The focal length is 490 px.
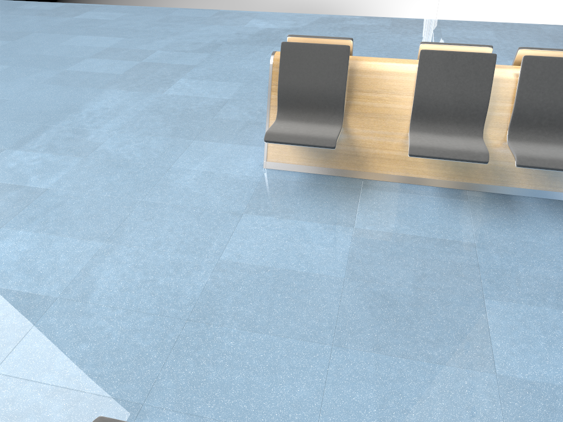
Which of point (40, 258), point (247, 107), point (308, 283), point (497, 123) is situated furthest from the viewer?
point (247, 107)

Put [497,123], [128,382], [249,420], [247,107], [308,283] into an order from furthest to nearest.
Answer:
1. [247,107]
2. [497,123]
3. [308,283]
4. [128,382]
5. [249,420]

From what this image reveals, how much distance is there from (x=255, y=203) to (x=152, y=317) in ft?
3.81

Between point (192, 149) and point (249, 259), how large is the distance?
5.03 ft

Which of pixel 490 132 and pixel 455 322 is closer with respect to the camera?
pixel 455 322

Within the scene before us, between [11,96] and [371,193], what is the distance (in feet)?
13.0

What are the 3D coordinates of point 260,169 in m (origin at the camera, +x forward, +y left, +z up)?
(3.76, 0.16, 0.32)

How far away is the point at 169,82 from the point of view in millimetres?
5430

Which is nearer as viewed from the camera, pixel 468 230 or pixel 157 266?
pixel 157 266

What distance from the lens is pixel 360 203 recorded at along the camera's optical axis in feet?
11.0

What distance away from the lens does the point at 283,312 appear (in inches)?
98.7

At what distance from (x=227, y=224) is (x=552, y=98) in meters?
2.27

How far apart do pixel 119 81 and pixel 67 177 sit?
7.11 feet

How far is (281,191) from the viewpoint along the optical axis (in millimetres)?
3489

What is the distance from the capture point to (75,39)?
274 inches

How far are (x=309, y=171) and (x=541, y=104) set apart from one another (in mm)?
1621

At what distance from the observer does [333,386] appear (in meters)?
2.14

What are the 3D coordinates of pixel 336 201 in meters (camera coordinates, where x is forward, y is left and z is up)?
(3.37, -0.38, 0.06)

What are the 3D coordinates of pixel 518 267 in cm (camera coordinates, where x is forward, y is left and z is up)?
(278, -135, -32)

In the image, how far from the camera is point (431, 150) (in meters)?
3.13

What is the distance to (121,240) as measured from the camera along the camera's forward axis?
3017mm

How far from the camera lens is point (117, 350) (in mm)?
2310

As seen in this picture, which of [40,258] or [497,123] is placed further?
[497,123]
